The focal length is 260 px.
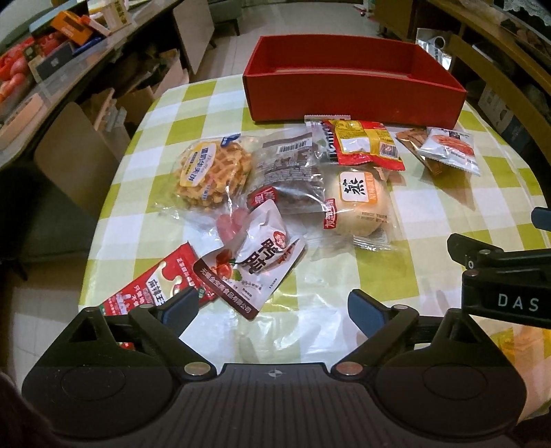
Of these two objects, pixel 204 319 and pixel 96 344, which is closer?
pixel 96 344

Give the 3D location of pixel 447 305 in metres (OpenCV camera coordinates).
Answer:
(0.155, 0.067, 0.186)

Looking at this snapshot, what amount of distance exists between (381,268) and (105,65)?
50.1cm

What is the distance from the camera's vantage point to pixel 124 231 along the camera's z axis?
25.5cm

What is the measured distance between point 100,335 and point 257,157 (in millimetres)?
233

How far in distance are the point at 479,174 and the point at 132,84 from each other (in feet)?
2.541

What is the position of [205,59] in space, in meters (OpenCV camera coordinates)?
(-0.348, -0.867, 1.049)

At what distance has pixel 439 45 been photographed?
603 millimetres

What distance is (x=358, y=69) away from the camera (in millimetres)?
371

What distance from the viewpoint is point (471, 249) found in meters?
0.119

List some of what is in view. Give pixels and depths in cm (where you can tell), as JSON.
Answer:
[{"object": "red-yellow pack", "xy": [369, 144], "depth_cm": 23.3}, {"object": "round bun", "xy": [358, 203], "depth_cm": 20.0}, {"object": "red pouch", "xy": [152, 289], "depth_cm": 20.8}, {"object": "cluttered counter", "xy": [52, 51]}, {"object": "white cracker pack", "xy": [450, 149], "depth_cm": 21.0}, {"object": "empty red box", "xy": [351, 96], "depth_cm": 26.4}]

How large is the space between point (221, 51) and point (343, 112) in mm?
1179

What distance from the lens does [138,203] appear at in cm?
27.3

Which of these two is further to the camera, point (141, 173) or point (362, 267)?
point (141, 173)

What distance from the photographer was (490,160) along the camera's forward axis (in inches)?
9.99

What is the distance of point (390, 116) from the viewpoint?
0.916 feet

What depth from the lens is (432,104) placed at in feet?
0.819

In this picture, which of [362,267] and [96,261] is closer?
[362,267]
